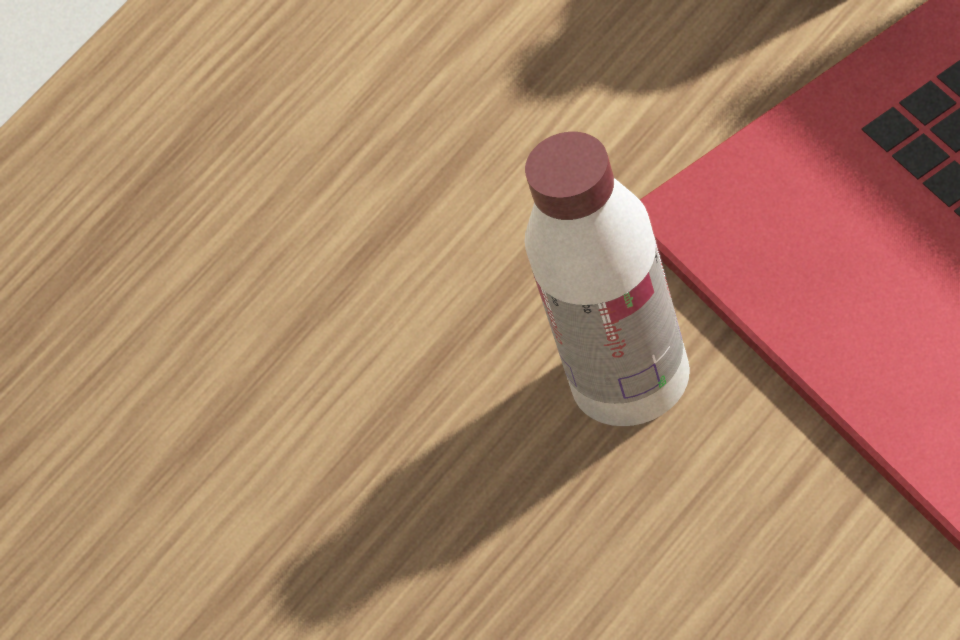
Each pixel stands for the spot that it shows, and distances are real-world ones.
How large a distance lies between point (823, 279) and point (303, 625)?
0.24 metres

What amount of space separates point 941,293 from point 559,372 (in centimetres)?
15.0

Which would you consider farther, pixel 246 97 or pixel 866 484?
pixel 246 97

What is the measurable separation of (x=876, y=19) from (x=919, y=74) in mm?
47

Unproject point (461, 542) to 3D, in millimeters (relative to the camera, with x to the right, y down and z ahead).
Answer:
(-7, 83, 1308)

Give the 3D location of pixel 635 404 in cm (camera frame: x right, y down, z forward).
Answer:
(5.9, 3.2, 131.3)

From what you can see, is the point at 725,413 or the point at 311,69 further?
the point at 311,69

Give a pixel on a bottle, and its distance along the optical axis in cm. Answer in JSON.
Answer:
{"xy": [602, 284], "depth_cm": 125.5}

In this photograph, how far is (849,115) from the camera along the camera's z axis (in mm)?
1377

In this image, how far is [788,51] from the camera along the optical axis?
141.9cm

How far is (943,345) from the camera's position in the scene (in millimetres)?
1301

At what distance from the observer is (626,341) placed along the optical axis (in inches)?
50.52

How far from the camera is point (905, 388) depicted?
129.3cm

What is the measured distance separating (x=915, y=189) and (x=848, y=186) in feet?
0.09

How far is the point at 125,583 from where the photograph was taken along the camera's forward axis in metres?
1.33

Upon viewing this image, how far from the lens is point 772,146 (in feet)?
4.51

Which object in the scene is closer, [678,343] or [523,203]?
[678,343]

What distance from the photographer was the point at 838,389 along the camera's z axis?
1299mm
